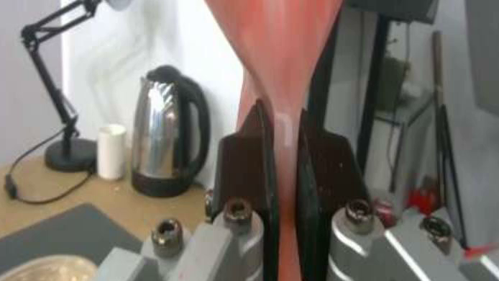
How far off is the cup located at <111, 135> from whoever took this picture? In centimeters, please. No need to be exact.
88 cm

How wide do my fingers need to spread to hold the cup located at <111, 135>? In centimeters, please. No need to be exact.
7 cm

